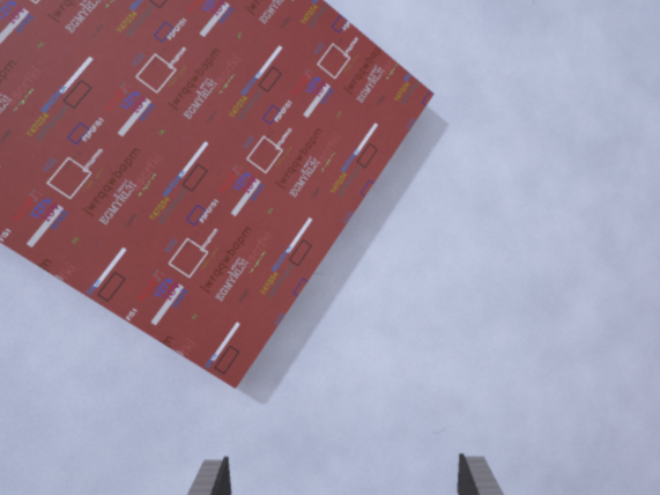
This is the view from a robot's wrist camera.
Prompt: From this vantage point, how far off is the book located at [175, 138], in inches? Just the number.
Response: 7.5

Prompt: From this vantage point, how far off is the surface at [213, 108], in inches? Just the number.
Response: 7.7

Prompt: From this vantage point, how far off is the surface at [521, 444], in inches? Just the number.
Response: 9.5

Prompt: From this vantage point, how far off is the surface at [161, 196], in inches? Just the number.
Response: 7.4

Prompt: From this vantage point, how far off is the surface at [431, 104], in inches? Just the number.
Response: 9.2

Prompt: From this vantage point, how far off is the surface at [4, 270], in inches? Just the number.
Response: 7.3

